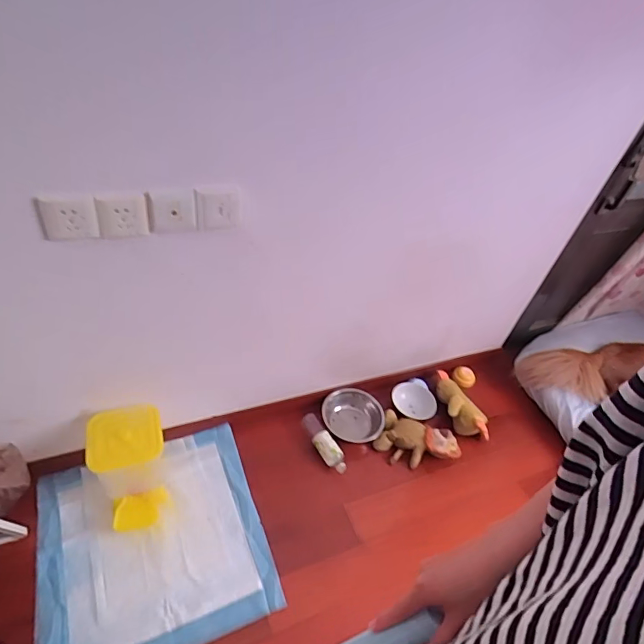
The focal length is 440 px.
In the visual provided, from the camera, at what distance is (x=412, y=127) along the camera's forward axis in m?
0.923

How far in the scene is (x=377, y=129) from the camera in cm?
88.2

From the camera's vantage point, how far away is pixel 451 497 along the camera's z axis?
1440mm

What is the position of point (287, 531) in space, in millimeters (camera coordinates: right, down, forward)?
(-103, 618, 1301)

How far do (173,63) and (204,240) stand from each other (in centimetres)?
51.8

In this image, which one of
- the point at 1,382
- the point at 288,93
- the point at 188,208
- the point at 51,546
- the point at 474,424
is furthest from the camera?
the point at 474,424

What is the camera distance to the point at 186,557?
1193 millimetres

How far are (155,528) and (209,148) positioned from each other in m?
1.010

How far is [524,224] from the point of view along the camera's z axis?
4.890 feet

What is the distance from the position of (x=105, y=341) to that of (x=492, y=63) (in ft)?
3.584

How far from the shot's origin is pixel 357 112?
78.7cm

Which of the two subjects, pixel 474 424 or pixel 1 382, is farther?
pixel 474 424

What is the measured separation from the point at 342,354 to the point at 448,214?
2.083 feet

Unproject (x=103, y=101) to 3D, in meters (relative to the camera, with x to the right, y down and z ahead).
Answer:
(-0.289, -0.292, 0.583)

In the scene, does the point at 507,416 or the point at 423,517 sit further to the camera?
the point at 507,416

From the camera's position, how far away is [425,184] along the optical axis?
3.798ft

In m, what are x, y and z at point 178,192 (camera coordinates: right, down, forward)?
(-0.289, -0.261, 0.885)

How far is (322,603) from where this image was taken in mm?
1155

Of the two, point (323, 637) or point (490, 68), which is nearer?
point (490, 68)

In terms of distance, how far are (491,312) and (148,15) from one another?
5.336 feet

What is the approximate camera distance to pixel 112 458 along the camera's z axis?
1110mm

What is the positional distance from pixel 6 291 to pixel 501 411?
1.653m

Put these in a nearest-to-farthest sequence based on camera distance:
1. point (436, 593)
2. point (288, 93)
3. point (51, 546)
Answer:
point (436, 593) < point (288, 93) < point (51, 546)
